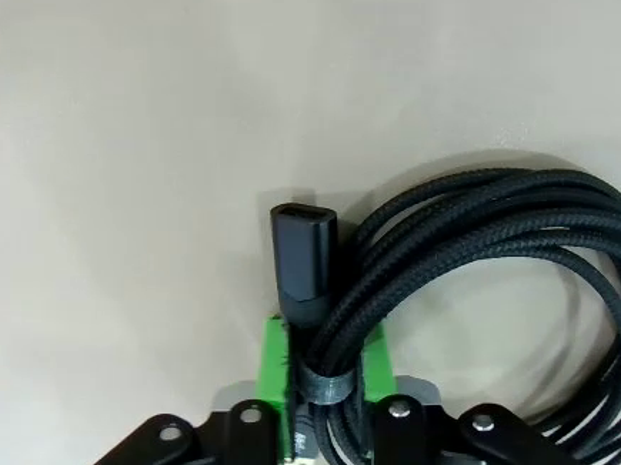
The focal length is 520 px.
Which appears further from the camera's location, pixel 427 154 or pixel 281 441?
pixel 427 154

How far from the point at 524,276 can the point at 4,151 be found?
16.1cm

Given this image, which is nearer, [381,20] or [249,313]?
[381,20]

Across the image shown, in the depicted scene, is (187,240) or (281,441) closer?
(281,441)

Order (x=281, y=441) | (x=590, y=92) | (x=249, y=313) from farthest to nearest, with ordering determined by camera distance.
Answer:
(x=249, y=313)
(x=590, y=92)
(x=281, y=441)

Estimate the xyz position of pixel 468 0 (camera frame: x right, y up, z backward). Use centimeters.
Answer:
(4.1, 6.0, -12.0)

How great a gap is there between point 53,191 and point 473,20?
0.13 meters

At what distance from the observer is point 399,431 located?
0.10m

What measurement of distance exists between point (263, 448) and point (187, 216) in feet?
0.23

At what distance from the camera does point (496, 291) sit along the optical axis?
0.15 metres

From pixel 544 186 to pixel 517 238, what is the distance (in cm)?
1.6

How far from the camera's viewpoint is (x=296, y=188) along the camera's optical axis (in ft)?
0.46

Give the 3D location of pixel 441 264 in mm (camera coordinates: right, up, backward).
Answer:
(33, -8, -126)

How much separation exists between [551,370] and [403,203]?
86mm

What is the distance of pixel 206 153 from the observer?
13.5cm

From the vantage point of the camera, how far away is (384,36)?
124mm

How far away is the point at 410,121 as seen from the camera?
0.13 meters

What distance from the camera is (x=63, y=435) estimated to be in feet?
0.57

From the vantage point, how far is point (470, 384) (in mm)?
164

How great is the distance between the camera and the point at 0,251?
146mm

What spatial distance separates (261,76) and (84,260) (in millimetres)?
76

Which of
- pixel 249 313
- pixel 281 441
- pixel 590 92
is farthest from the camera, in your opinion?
pixel 249 313

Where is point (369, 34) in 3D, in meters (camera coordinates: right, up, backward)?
(0.015, 0.050, -0.124)
